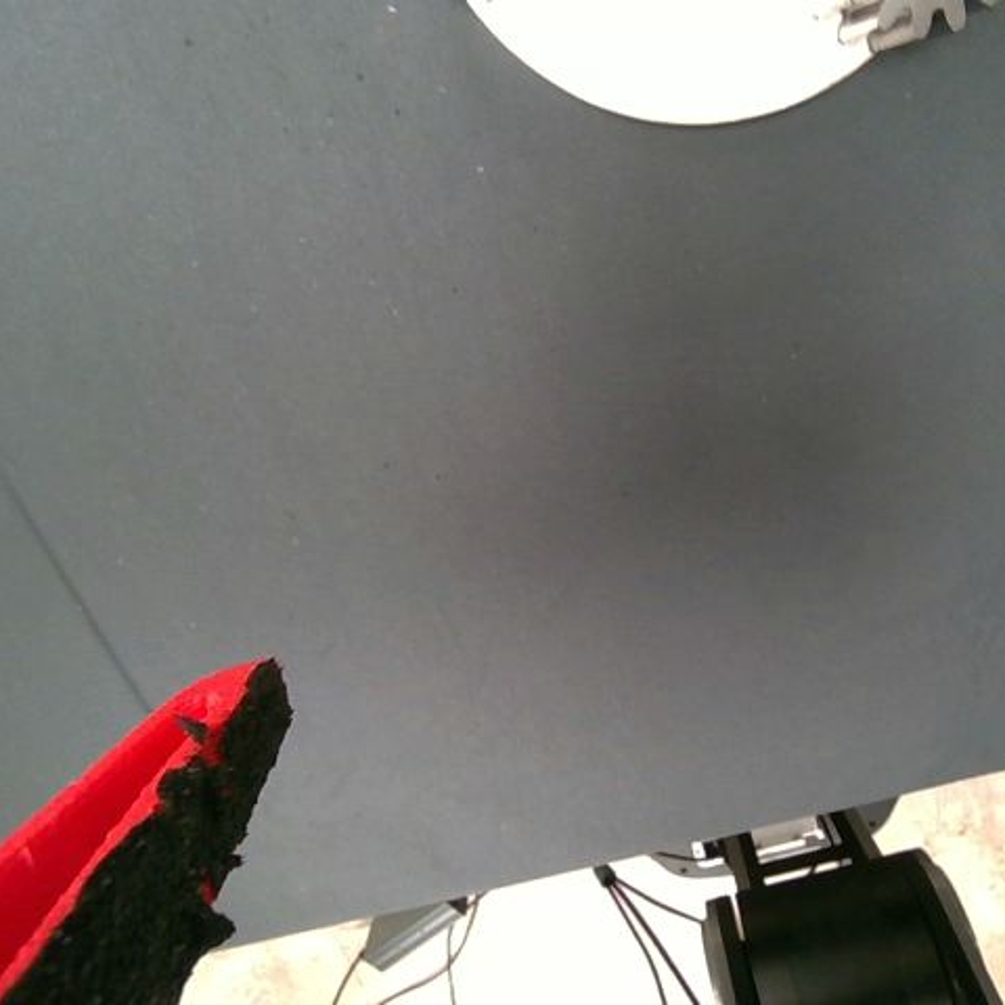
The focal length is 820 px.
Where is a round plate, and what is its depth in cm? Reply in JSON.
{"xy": [658, 61], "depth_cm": 20.4}
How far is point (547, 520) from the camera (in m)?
0.258
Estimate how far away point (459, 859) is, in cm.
31.7
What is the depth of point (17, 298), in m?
0.219
